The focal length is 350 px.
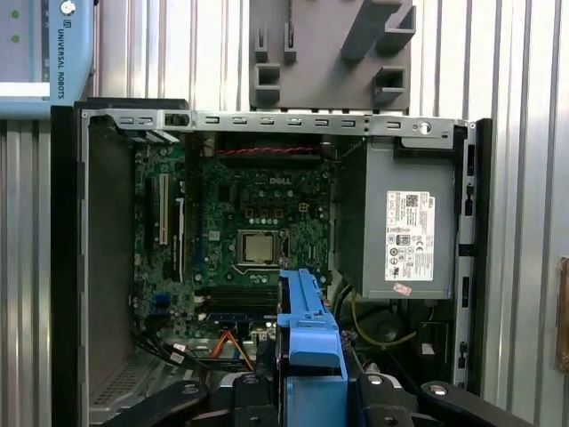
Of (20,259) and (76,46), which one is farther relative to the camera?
(20,259)

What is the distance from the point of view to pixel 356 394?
0.359 feet

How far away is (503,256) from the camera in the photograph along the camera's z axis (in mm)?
467

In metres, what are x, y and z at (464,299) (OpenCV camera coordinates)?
(0.155, 0.069, 0.300)

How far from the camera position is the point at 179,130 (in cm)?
28.2

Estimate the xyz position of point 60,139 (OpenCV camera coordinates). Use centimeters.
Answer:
(-17.8, -6.3, 27.9)

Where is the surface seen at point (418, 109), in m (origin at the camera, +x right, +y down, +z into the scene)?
(0.176, -0.142, 0.458)

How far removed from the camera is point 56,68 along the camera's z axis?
15.83 inches

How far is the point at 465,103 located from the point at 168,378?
1.625 feet

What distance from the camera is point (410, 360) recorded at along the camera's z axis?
0.44 meters

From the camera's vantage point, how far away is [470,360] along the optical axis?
0.984ft

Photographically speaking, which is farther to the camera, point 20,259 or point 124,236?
point 20,259

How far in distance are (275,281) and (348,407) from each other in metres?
0.33

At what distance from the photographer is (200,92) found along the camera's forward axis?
0.45m

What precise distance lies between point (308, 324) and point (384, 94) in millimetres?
354

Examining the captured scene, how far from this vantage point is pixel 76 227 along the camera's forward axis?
28.4 centimetres

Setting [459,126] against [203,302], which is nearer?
[459,126]

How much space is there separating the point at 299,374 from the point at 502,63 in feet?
1.67

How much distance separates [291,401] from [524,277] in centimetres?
47.3

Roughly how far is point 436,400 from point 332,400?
0.115 ft

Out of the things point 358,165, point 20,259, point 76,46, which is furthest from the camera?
point 20,259

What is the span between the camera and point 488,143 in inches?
11.39

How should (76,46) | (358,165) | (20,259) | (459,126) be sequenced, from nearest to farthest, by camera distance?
(459,126)
(358,165)
(76,46)
(20,259)
